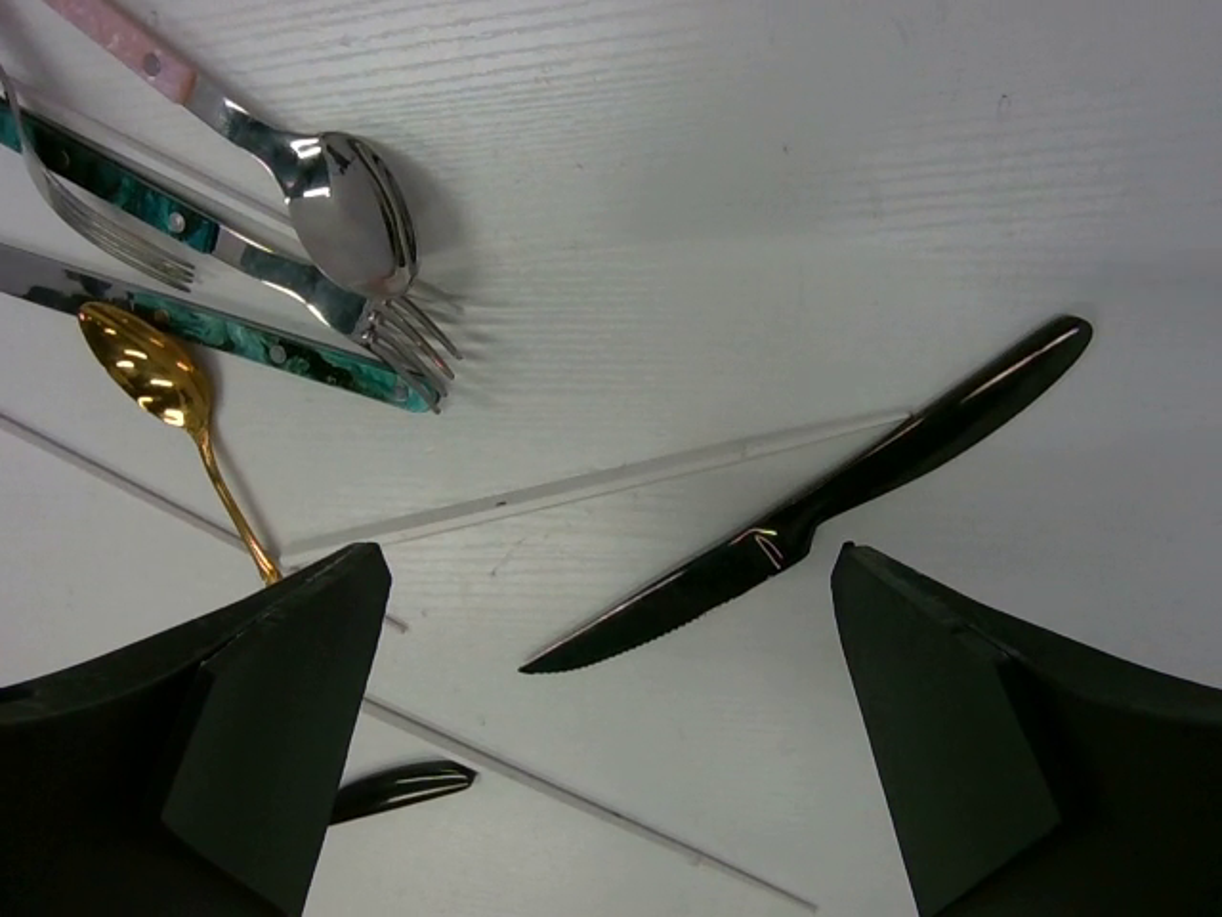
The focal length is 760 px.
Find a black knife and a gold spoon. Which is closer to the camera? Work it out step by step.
Black knife: at (999, 390), depth ≈ 21.4 cm
Gold spoon: at (142, 358), depth ≈ 26.2 cm
Depths: 21.4 < 26.2
Closer to the camera: black knife
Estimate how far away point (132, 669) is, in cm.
8.4
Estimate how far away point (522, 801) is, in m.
0.310
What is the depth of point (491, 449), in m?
0.260
